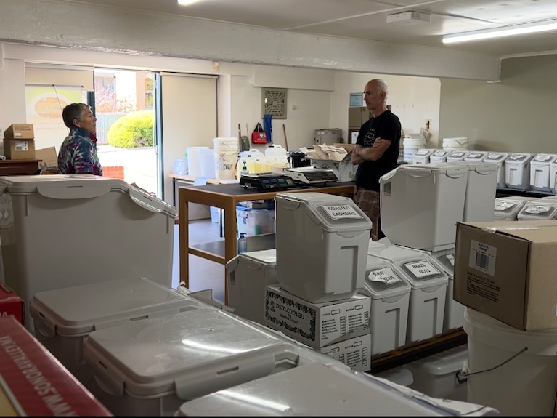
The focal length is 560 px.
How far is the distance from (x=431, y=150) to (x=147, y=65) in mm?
4016

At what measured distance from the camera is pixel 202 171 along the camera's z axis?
792cm

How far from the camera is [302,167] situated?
520cm

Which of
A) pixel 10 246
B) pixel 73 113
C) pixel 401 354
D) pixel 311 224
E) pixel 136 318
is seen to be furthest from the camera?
pixel 73 113

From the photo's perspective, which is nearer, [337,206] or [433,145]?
[337,206]

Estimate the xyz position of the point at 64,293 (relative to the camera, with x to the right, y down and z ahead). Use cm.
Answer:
(-55, 22, 142)

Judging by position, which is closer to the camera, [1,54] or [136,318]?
[136,318]

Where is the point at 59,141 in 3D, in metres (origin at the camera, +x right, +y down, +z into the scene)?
(-2.91, -0.90, 7.42)

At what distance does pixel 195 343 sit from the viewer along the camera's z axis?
3.54 feet

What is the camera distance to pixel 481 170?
10.7ft

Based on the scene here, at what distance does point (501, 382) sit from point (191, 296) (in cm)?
118

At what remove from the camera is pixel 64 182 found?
1.75m

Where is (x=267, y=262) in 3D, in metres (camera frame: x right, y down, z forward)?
(-0.05, 0.26, 2.77)

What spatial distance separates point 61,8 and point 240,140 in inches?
196

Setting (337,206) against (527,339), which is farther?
(337,206)

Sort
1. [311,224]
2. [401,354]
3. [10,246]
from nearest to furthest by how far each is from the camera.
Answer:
1. [10,246]
2. [311,224]
3. [401,354]

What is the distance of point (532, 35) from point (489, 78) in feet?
5.15

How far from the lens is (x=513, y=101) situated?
694 centimetres

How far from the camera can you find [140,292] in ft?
4.66

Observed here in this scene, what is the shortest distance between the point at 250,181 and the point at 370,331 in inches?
83.8

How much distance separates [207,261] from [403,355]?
12.1ft

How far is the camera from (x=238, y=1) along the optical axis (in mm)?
3822

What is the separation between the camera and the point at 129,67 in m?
7.61
